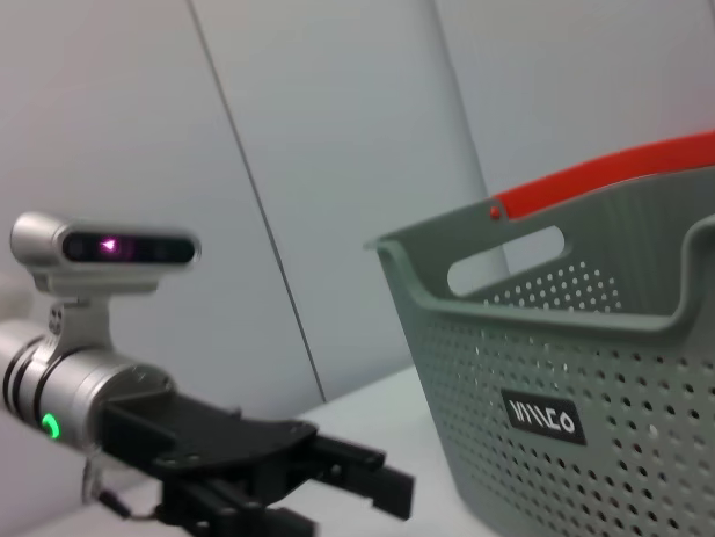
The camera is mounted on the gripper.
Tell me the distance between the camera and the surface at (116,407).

38.5 cm

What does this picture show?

A robot arm with a black gripper and a mounted camera is beside a gray-green plastic basket with a red handle, in front of pale panels.

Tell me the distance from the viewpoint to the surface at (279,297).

82.3 cm

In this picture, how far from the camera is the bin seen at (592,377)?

29.4 cm

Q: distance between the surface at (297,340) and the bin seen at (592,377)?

56.6 cm

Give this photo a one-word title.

Robotics

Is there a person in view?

No, nobody is visible.

